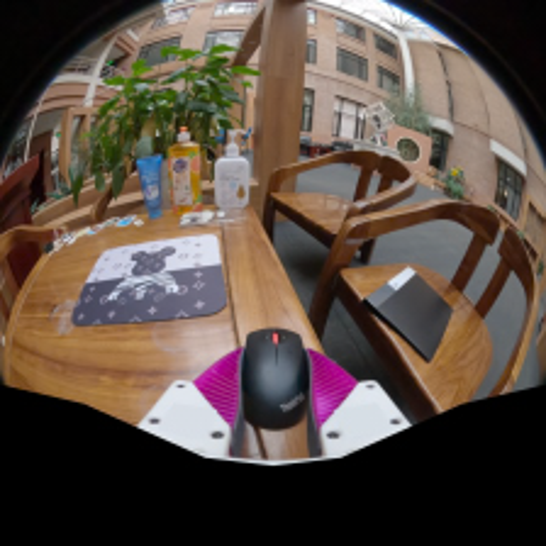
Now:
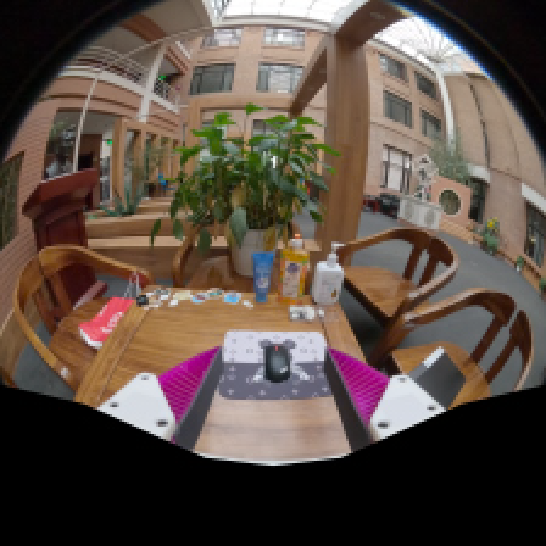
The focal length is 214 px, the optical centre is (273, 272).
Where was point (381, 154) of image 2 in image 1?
[333, 105]
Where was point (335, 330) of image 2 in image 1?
[237, 230]
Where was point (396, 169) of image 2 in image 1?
[349, 118]
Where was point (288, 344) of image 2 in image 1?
[166, 252]
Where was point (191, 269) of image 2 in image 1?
hidden
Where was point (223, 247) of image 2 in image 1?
hidden
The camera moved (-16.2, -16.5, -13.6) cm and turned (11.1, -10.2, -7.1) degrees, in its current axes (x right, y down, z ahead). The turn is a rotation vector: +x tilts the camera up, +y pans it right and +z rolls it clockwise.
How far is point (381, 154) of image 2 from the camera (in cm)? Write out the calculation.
Same point in image 1: (333, 105)
Lens distortion: too large to triangulate
Depth by eye ≈ 554.4 cm
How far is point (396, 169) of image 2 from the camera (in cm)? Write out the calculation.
Same point in image 1: (349, 118)
Lens distortion: too large to triangulate
Depth by eye ≈ 589.8 cm
